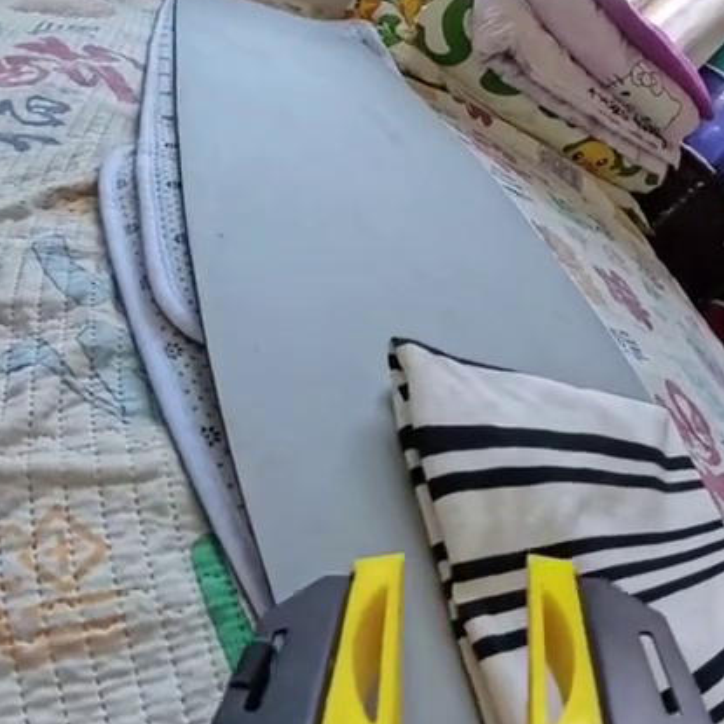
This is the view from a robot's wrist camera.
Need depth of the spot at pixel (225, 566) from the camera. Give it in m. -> 0.228m.
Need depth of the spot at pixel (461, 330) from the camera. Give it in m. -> 0.457m.
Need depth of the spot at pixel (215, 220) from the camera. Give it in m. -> 0.396m.
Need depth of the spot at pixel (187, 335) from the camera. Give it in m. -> 0.325m.
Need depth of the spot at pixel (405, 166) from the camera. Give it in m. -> 0.705m.
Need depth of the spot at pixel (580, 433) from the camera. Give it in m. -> 0.339m.
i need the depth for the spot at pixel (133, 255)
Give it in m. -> 0.361m.
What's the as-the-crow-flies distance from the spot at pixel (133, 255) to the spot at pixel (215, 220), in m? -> 0.069m.
